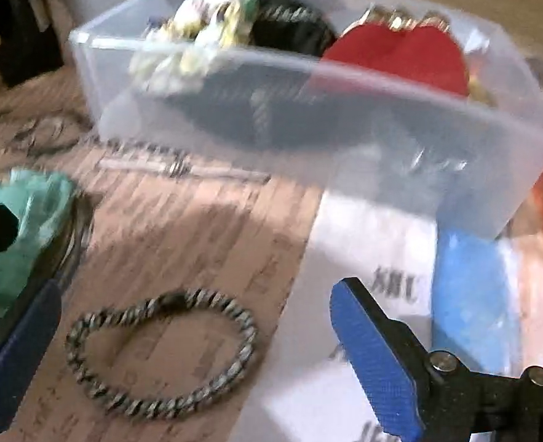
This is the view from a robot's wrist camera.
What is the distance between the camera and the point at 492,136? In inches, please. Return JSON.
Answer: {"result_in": 5.6}
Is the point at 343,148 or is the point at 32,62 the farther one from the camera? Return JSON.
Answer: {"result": "point at 32,62"}
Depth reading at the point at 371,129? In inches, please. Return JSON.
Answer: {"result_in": 6.4}
